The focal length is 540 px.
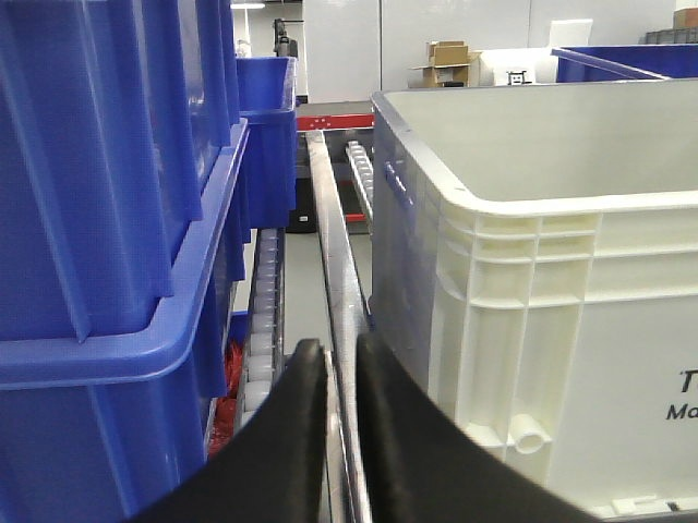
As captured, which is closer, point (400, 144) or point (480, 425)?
point (480, 425)

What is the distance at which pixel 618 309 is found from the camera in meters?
0.265

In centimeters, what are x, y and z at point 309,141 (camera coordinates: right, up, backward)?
(-5.6, 21.1, -117.2)

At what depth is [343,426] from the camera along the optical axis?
1.323ft

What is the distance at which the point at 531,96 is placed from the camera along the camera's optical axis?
1.630 ft

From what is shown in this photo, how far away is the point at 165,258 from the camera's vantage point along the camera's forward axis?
0.883 feet

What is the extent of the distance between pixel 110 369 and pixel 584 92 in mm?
460

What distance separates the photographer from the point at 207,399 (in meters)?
0.420

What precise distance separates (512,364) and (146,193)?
0.198 meters

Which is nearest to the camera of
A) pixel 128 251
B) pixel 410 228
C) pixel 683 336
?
pixel 128 251

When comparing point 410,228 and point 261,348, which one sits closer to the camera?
point 410,228

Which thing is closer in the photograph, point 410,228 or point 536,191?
point 410,228

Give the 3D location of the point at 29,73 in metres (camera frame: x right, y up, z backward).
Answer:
(-0.111, 0.060, -0.199)

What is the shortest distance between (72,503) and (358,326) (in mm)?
279

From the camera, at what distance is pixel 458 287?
26.6 centimetres

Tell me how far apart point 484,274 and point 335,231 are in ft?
1.469

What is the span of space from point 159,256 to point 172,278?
0.032m

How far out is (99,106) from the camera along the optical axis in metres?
0.212

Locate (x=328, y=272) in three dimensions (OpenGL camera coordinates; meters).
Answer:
(-0.007, -0.039, -0.594)

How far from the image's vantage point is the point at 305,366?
0.103 m

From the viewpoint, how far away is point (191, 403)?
11.73 inches

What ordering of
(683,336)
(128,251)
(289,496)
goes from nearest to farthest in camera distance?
(289,496) → (128,251) → (683,336)
